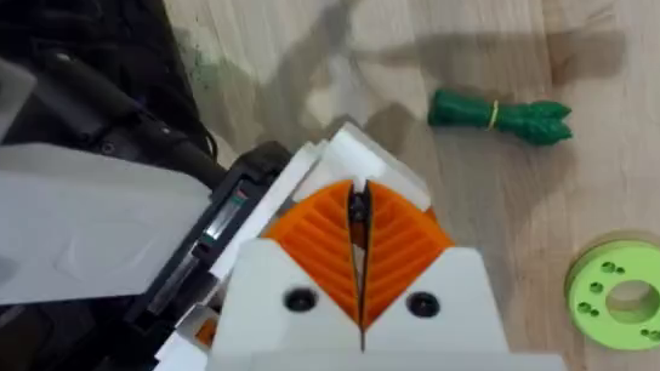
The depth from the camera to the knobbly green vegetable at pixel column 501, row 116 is 31.4 cm.
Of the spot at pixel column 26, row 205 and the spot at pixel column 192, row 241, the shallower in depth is the spot at pixel column 26, row 205.
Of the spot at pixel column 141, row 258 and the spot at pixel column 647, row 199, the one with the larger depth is the spot at pixel column 647, row 199.
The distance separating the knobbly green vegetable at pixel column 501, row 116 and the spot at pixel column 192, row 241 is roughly 22.9 cm.
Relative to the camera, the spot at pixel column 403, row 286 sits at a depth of 12.4 cm.
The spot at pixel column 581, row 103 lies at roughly 32.2 cm from the camera.
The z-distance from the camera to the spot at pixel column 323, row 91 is 36.7 cm.
